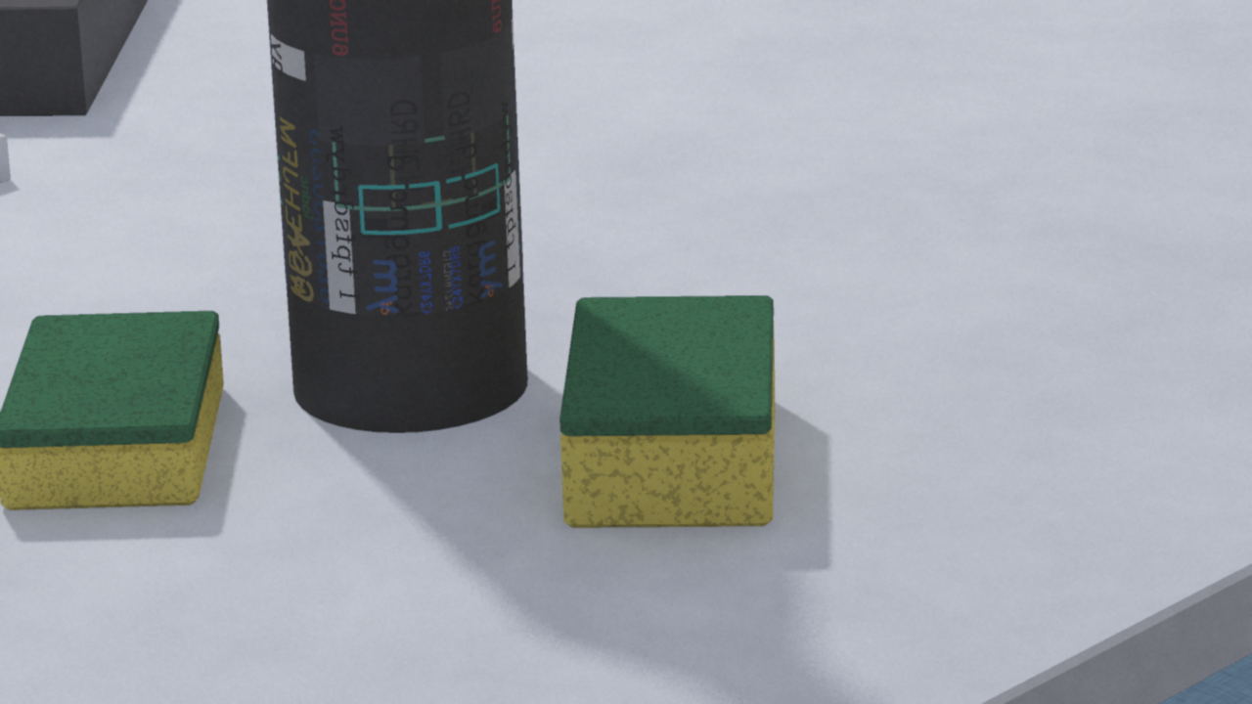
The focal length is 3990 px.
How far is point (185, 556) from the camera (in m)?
1.178
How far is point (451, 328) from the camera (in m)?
1.246
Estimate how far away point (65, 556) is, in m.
1.180
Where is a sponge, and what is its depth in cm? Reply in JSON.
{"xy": [669, 413], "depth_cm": 117.4}
